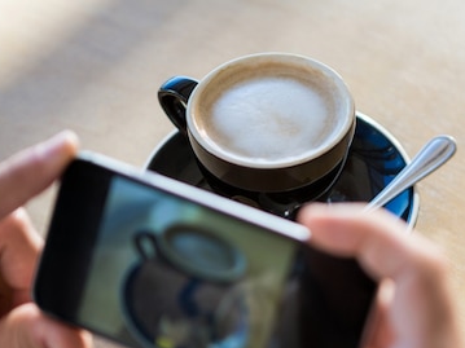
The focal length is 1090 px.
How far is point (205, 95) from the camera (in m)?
0.575
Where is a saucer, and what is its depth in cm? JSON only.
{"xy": [350, 183], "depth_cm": 58.6}
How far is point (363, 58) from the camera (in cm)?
65.2
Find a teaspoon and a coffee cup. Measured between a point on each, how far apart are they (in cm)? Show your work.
Teaspoon: at (416, 170), depth ≈ 54.8 cm
Coffee cup: at (264, 128), depth ≈ 57.1 cm
Offset across the image ≈ 8.0 cm
Depth offset = 57.1 - 54.8 = 2.3 cm
Total distance = sqrt(offset across the image^2 + depth offset^2) = sqrt(8.0^2 + 2.3^2) = 8.3 cm
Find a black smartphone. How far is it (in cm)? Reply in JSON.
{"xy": [200, 280], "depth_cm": 45.1}
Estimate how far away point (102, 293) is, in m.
0.462
